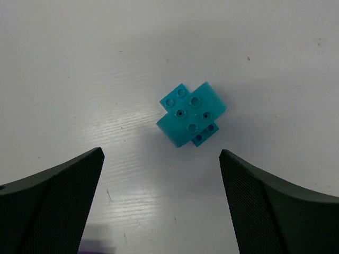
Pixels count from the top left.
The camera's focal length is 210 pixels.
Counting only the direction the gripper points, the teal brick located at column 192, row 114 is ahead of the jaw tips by 4.3 centimetres.
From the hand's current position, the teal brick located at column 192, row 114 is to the right.
